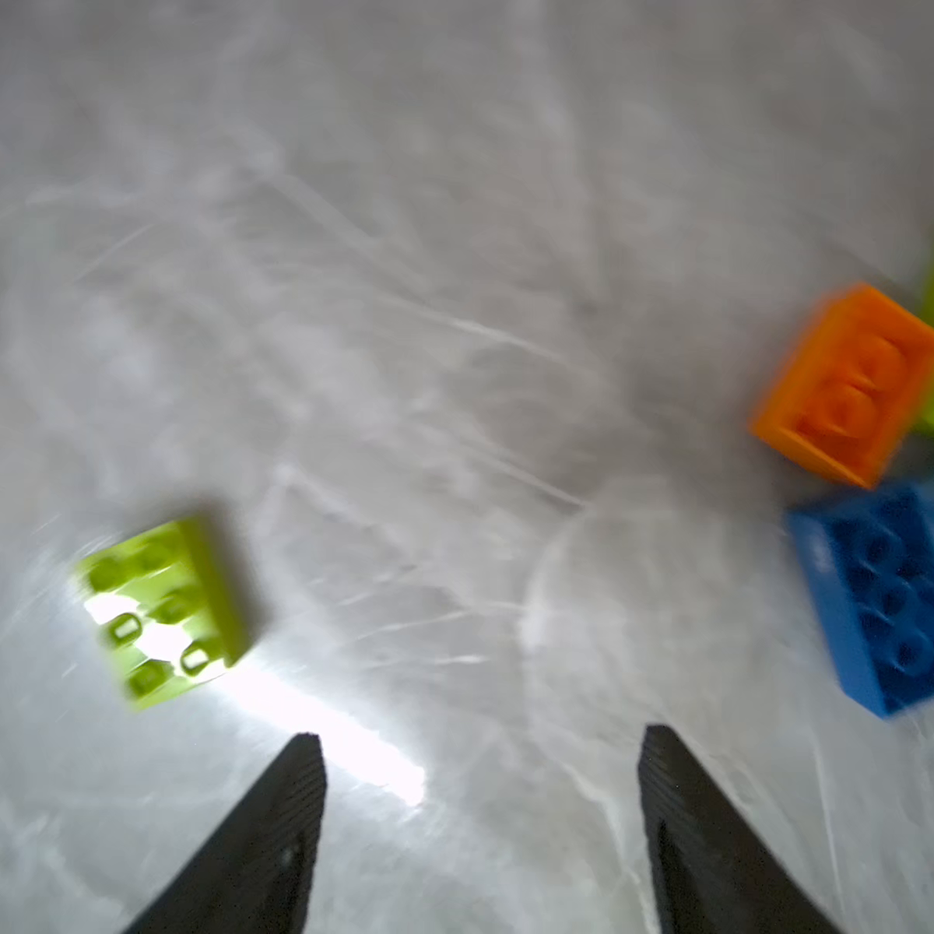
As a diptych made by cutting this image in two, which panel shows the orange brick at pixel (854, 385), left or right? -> Right
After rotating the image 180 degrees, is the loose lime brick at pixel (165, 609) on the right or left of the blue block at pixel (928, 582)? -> Right
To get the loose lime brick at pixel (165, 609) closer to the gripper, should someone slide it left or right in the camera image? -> Right
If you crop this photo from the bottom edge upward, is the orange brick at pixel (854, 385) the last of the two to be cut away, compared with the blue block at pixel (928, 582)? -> Yes
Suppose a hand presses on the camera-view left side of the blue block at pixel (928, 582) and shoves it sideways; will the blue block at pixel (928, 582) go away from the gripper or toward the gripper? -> Away from the gripper
